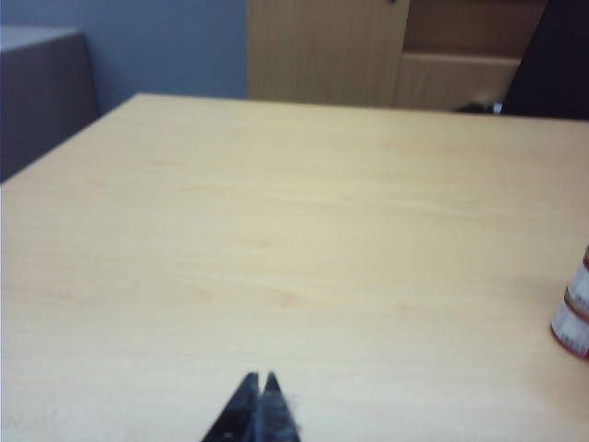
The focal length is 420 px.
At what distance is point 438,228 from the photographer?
18.11 inches

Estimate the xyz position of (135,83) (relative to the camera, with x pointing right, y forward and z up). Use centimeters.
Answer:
(-82.5, 208.0, 68.8)

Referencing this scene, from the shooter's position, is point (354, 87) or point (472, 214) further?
point (354, 87)

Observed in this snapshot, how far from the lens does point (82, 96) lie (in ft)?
6.554

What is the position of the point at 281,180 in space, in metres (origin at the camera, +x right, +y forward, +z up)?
(-0.028, 0.552, 0.055)

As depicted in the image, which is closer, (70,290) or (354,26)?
(70,290)

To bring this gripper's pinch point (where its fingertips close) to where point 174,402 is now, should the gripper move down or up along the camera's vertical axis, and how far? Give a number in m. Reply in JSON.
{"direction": "down", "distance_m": 0.075}

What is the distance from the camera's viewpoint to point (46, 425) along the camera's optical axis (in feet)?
0.805

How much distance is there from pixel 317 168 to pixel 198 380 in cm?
37.8

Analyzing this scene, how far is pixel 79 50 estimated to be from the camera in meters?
1.935

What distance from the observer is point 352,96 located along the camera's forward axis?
1532mm

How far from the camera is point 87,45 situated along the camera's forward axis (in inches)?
78.46

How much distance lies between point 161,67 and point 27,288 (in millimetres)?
1920

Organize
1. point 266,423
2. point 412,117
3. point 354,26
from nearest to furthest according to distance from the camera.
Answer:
point 266,423 → point 412,117 → point 354,26

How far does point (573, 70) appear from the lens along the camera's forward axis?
117.5 cm

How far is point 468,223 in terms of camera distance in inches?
18.64

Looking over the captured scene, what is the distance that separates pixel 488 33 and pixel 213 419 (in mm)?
1773

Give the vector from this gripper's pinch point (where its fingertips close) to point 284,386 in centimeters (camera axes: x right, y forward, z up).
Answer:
(-0.2, 18.0, -7.0)

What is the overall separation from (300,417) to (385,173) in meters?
0.400

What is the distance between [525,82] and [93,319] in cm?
145.1

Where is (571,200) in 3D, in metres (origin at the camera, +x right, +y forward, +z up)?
(0.346, 0.539, 0.028)

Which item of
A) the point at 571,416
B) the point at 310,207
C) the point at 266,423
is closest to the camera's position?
the point at 266,423

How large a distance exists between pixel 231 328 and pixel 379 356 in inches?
4.41

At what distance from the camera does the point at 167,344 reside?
0.302 metres

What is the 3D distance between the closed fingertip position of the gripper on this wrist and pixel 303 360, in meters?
0.208

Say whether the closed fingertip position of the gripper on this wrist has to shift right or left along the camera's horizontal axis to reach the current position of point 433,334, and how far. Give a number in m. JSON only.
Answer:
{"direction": "right", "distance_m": 0.110}
